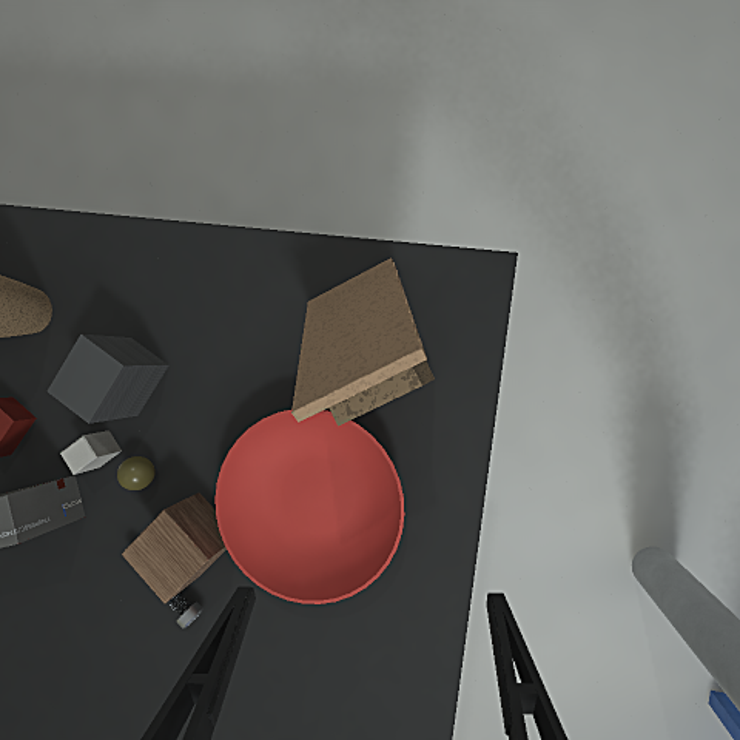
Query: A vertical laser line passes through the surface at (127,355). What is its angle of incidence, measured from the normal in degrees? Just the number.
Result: 90
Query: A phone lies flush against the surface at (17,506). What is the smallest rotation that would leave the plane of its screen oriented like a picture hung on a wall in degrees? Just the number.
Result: 1
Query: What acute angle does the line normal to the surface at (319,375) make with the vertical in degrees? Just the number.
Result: 59
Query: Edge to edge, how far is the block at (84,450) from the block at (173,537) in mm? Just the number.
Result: 90
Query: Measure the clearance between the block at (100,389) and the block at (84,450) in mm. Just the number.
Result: 32
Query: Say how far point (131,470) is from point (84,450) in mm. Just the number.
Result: 51
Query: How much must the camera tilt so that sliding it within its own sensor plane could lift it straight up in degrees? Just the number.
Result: 79
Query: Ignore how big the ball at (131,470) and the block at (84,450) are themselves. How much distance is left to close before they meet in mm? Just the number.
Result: 17
